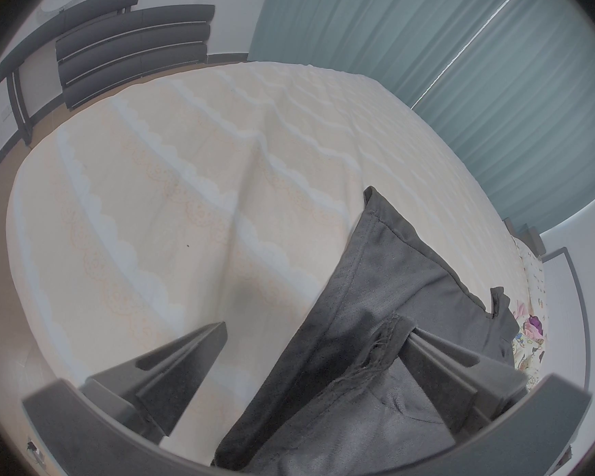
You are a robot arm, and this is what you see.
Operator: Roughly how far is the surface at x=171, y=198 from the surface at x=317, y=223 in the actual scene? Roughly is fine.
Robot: 0.12 metres
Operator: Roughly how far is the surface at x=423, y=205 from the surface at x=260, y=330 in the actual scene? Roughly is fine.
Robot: 0.30 metres
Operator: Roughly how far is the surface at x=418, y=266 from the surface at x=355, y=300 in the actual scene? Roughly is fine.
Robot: 0.10 metres
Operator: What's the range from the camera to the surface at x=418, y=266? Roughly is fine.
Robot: About 0.16 metres.
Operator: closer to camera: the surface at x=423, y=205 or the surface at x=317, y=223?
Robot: Going with the surface at x=317, y=223.
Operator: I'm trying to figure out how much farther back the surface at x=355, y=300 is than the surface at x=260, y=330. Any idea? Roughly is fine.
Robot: It's 0.02 metres farther away.
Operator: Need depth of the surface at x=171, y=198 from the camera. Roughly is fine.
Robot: Roughly 0.11 metres from the viewpoint.
